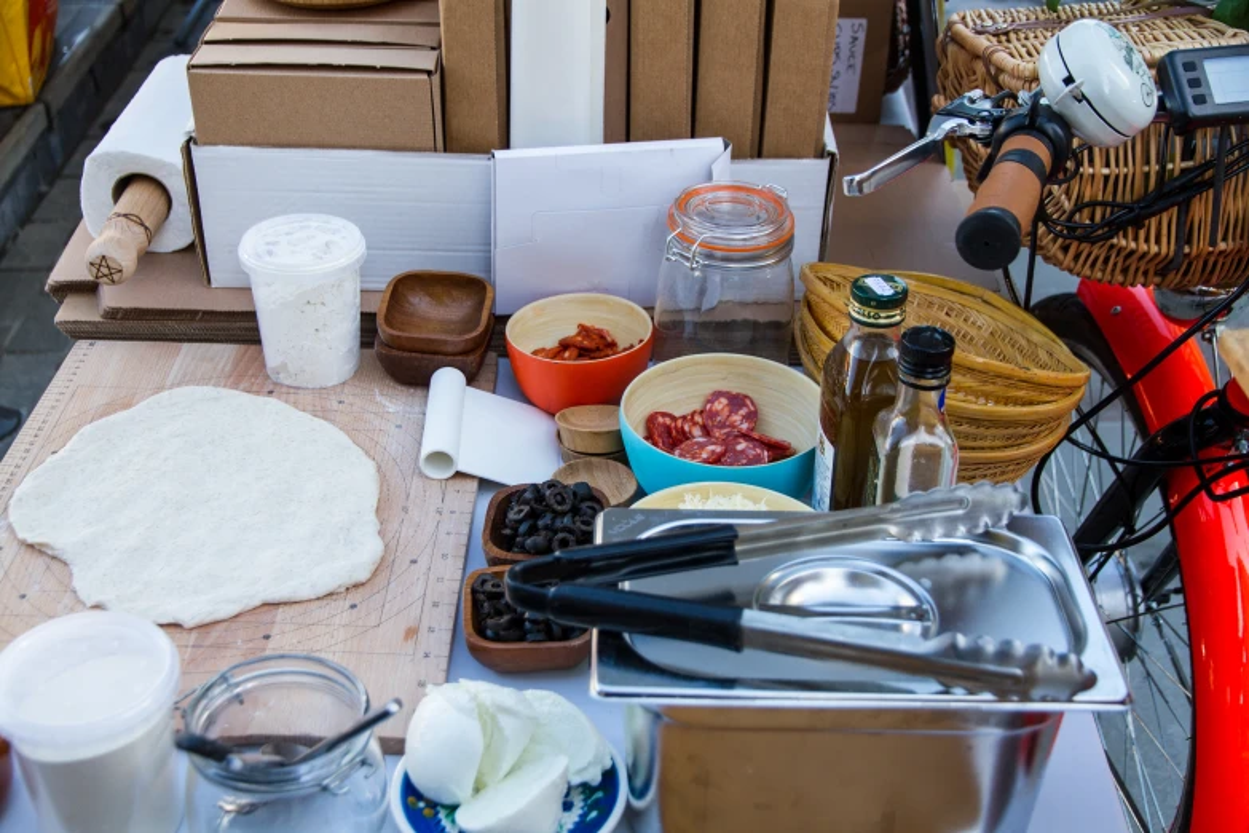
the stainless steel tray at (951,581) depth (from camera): 104.2 cm
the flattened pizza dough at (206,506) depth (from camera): 132.2 cm
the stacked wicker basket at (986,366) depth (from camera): 125.0 cm
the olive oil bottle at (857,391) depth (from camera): 118.4 cm
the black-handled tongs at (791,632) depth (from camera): 97.2 cm
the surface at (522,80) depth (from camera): 147.7 cm
